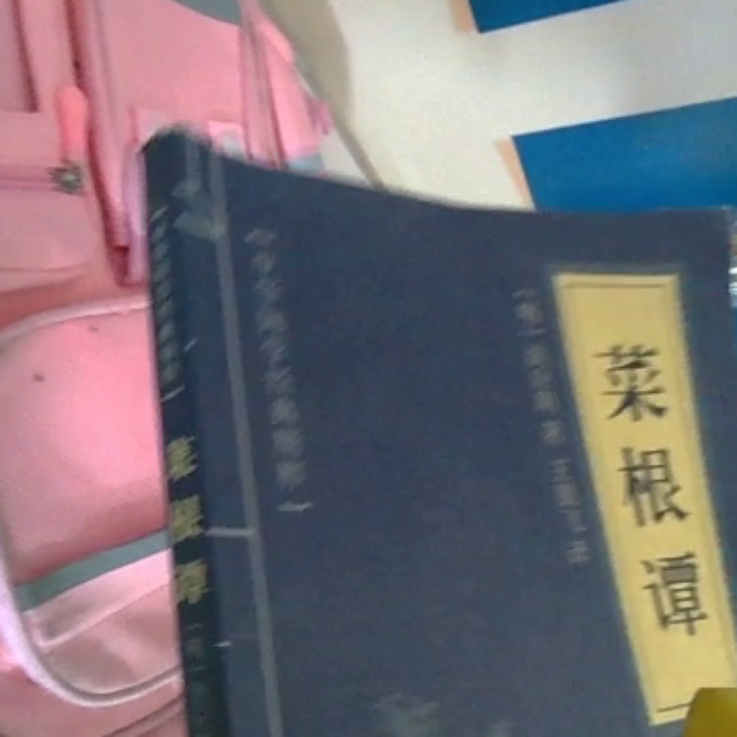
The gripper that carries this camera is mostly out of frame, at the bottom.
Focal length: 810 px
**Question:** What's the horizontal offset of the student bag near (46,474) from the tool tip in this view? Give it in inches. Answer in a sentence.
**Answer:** Centering the tool tip on the student bag near (46,474) calls for a sideways translation of 3.8 inches to the left.

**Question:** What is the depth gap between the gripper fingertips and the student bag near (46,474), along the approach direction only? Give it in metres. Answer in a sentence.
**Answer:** The forward offset of the student bag near (46,474) from the gripper's fingertips along the tool axis is 0.177 metres.

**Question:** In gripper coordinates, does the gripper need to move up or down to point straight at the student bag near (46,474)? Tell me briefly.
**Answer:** Go down.

